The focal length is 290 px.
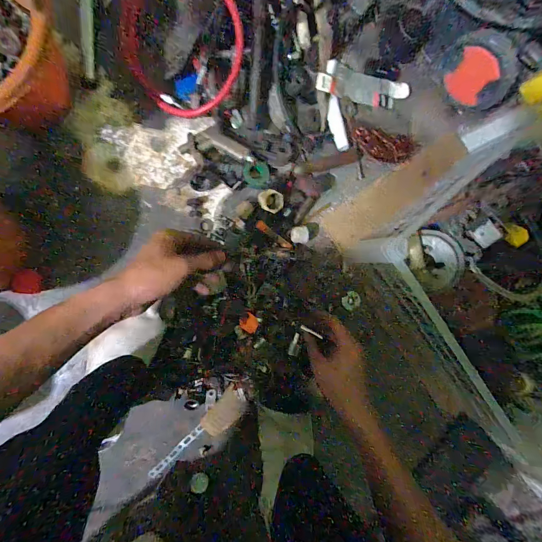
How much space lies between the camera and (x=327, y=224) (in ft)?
1.732

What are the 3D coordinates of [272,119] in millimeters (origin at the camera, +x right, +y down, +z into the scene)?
(2, -258, 497)

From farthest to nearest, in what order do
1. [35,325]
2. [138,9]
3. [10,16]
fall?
[138,9] → [10,16] → [35,325]

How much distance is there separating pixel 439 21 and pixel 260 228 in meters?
0.438

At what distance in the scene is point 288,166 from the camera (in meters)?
0.498

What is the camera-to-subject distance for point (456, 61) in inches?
19.19

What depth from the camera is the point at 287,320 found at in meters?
0.491

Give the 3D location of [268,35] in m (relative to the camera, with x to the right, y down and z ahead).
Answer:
(-0.004, -0.373, 0.462)

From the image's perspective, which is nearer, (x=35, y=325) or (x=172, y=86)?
(x=35, y=325)

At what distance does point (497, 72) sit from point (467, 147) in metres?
0.118

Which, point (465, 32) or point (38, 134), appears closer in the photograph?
point (38, 134)

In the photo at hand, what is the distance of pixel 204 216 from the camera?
49.8 centimetres

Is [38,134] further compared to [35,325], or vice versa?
[38,134]

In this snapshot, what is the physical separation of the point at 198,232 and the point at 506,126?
535mm

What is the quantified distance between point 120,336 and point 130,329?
0.066ft

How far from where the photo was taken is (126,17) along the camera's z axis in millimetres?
445

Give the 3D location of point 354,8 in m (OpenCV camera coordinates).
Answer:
(0.139, -0.437, 0.485)

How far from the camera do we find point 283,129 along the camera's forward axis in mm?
501

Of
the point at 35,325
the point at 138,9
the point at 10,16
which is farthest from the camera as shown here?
the point at 138,9

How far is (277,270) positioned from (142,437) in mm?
385

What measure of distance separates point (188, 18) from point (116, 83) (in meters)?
0.150

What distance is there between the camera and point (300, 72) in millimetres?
484

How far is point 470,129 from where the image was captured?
530 mm
